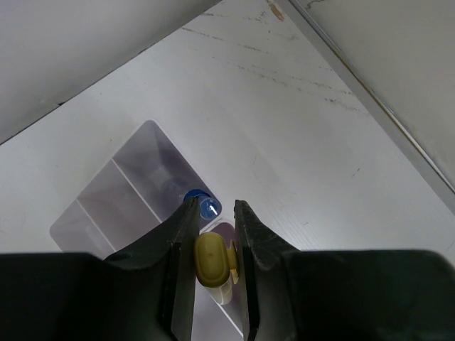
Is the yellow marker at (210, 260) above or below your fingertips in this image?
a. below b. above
a.
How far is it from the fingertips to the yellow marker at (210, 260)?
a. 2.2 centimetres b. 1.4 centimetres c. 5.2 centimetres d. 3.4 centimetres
d.
